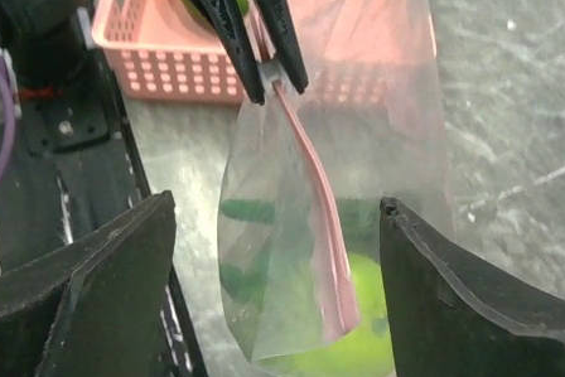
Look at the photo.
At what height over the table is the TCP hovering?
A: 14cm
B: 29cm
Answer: B
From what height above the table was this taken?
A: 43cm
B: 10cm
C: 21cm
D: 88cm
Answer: A
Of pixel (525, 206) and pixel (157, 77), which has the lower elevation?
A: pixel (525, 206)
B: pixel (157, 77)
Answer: A
